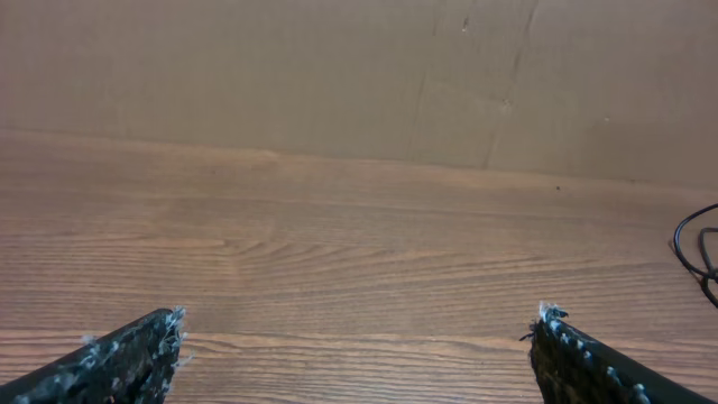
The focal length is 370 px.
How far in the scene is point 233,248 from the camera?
0.379m

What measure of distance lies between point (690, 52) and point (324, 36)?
59.3cm

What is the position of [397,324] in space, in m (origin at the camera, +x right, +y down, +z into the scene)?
(0.033, 0.107, 0.318)

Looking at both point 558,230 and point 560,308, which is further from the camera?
point 558,230

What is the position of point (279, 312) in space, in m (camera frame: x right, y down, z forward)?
(-0.069, 0.094, 0.314)

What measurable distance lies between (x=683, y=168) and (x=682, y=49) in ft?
0.772

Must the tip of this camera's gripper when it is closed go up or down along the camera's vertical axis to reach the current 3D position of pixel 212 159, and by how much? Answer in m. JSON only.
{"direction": "up", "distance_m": 0.099}

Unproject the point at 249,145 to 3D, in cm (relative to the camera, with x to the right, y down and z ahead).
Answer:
(-18.4, -9.6, 60.6)

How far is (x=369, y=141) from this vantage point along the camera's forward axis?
62.0cm

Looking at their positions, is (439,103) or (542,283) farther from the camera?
(439,103)

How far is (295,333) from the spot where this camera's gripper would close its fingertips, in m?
0.221

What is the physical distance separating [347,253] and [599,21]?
20.97 inches

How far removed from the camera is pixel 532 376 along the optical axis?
0.948 ft

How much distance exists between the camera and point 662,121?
25.37 inches

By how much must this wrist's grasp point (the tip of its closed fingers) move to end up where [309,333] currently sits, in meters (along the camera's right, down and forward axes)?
(-0.041, 0.074, 0.203)

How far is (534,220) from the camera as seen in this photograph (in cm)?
51.2

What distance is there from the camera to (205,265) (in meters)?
0.352

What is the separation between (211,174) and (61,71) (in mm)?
279

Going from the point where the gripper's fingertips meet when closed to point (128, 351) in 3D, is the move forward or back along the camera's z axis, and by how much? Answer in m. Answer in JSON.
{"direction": "back", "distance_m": 0.020}

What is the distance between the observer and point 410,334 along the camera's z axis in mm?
310

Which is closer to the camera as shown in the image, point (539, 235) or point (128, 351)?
point (128, 351)

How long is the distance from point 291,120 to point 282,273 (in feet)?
1.024

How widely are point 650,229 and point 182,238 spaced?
2.080 ft

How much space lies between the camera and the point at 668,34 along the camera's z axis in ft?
1.879

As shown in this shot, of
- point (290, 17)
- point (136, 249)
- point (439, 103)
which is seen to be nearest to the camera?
point (136, 249)

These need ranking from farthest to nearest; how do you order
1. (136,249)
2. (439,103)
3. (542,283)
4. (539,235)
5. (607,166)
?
1. (607,166)
2. (439,103)
3. (539,235)
4. (542,283)
5. (136,249)

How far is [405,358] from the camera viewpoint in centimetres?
29.0
